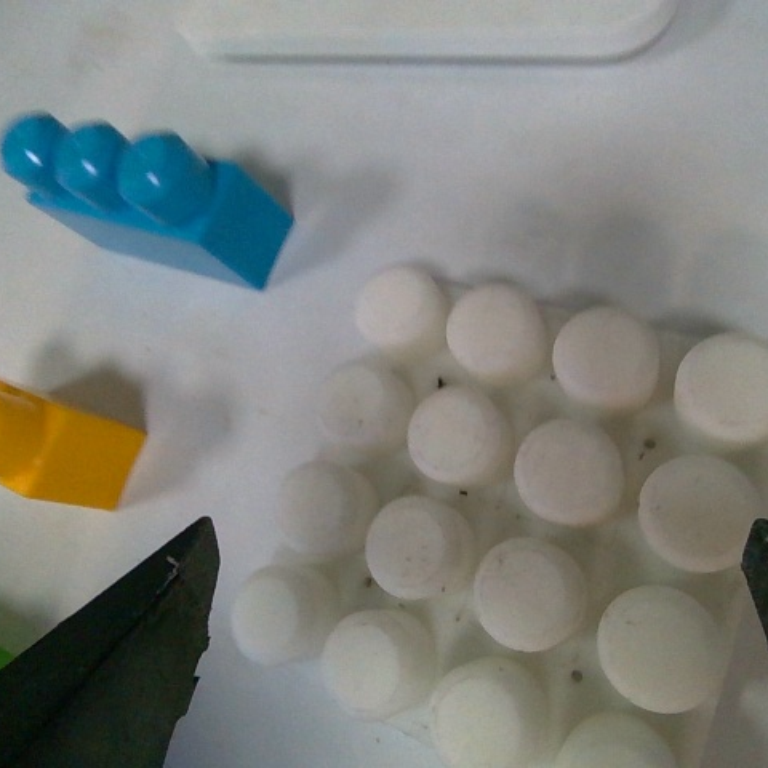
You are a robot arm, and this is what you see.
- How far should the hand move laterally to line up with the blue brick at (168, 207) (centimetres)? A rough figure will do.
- It's 9 cm left.
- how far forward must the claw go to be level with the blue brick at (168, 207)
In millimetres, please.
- That'd be 138 mm.
